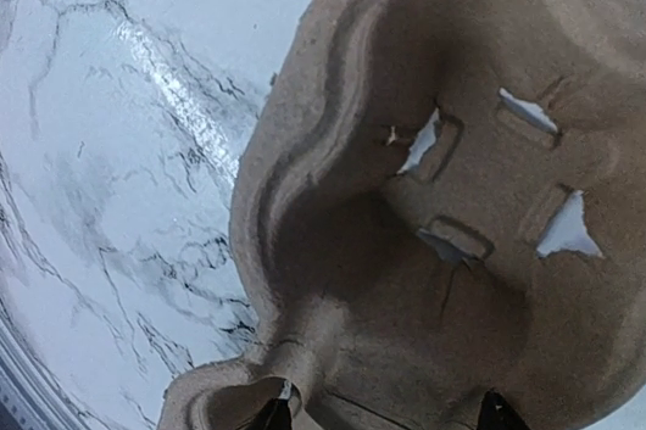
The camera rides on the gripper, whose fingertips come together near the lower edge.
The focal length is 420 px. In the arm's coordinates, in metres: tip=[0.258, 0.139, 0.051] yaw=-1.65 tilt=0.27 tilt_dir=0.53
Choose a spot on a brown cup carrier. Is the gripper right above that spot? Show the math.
Brown cup carrier: pixel (405, 291)
Spot straight below the gripper: (384, 419)
Gap right in the picture ≈ 0.002 m
Gap up in the picture ≈ 0.025 m
Picture right, in the arm's axes = (cos(yaw), sin(yaw)) = (cos(-1.65), sin(-1.65)) = (-0.079, -0.997)
Picture up, in the arm's axes = (-sin(yaw), cos(yaw)) = (0.997, -0.079)
Move = gap right · picture right + gap up · picture up = 0.002 · (-0.079, -0.997) + 0.025 · (0.997, -0.079) = (0.025, -0.004) m
New position = tip + move = (0.258, 0.139) + (0.025, -0.004) = (0.283, 0.135) m
Distance to move = √(0.025² + (-0.004)²) = 0.025 m
Lined up (within 0.02 m)? 0.025 ≥ 0.02, so no
